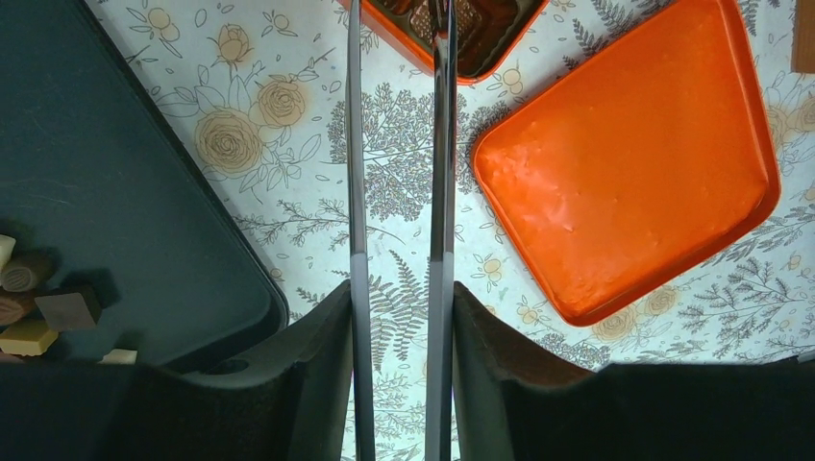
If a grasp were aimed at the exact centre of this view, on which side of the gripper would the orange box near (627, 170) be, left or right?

right

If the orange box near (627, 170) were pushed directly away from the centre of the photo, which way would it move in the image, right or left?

right

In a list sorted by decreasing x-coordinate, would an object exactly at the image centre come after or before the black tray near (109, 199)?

before

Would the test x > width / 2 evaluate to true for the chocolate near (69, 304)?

no

